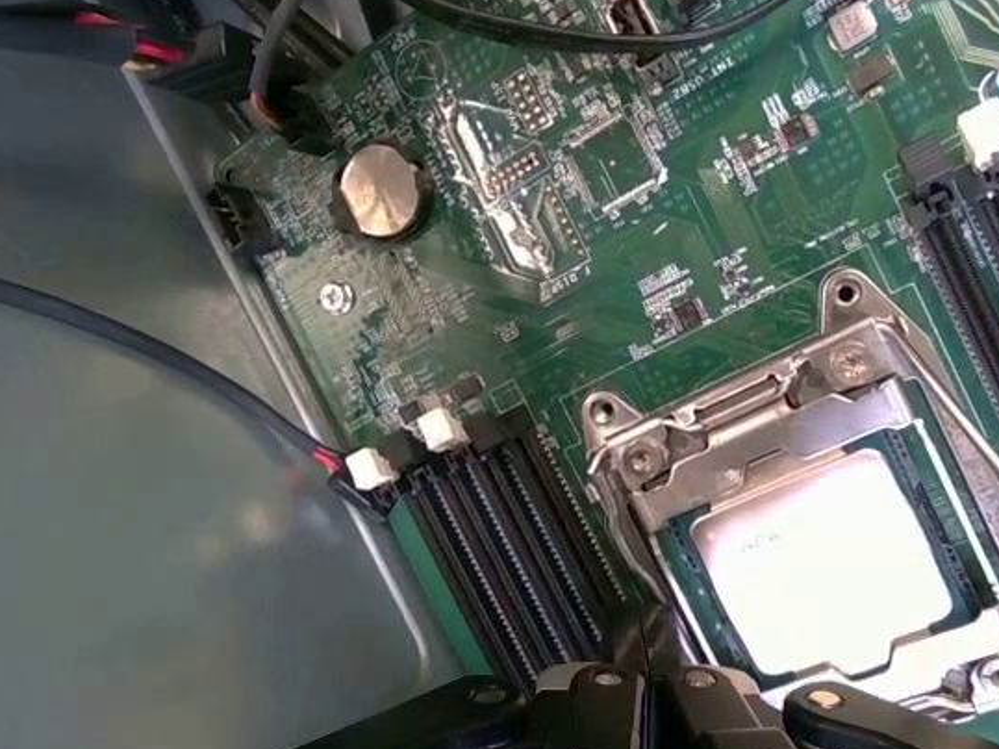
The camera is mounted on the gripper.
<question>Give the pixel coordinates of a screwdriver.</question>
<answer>not in frame</answer>
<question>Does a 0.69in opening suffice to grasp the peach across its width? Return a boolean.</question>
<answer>not visible</answer>
<question>What's the actual width across the small flat silver-grey square cpu?</question>
<answer>1.7in</answer>
<question>Where in the image do you see the green motherboard, and how far from the camera (in inches)?</question>
<answer>(731, 232), 5.8in</answer>
